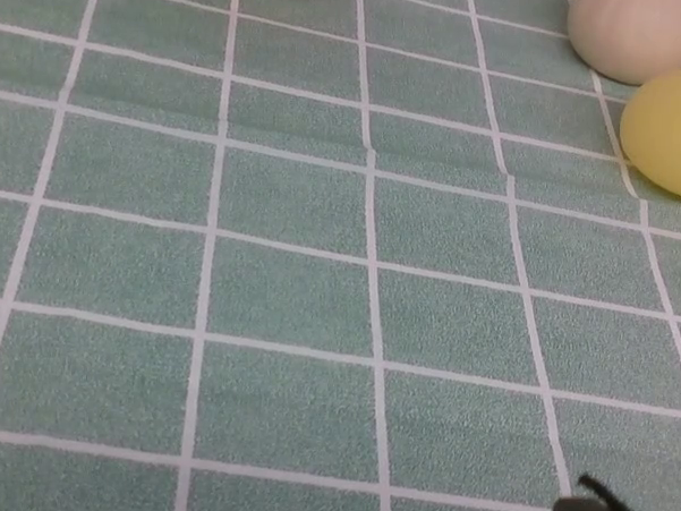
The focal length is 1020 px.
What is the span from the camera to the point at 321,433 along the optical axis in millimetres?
244

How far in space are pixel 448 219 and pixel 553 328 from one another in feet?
0.159

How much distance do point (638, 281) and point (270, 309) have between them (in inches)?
4.92

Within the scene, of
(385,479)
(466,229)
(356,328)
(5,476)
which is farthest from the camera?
(466,229)

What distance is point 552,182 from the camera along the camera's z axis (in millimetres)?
345

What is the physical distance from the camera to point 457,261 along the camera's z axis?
0.306 m

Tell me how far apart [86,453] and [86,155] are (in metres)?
0.103

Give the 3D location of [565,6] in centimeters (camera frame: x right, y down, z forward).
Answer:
(9.6, -10.6, 44.8)

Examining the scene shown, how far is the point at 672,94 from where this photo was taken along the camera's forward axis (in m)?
0.356

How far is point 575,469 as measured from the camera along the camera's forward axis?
0.851 feet

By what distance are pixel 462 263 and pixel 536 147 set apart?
0.257 ft

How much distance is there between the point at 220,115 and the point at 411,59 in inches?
3.57

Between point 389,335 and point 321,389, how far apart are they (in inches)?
1.16

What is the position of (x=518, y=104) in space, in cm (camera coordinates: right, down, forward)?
(6.5, -5.5, 38.1)

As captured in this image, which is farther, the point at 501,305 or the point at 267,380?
the point at 501,305

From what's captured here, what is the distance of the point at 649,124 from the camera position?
13.98 inches

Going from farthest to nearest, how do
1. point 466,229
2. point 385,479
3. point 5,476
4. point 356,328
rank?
point 466,229
point 356,328
point 385,479
point 5,476

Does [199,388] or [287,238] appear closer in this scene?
[199,388]

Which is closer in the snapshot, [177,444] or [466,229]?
[177,444]

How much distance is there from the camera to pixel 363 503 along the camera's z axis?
0.764 feet

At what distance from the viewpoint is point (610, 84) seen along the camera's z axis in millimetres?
410

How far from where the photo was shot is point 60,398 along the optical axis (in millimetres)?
230

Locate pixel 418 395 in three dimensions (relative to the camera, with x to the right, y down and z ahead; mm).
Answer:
(20, 36, 262)
